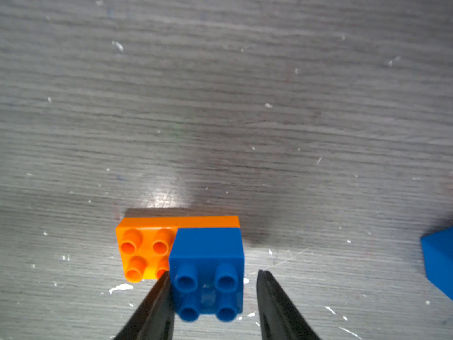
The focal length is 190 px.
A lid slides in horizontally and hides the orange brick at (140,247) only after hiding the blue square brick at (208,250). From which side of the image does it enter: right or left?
right
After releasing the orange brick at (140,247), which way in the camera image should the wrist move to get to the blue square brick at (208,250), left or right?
right
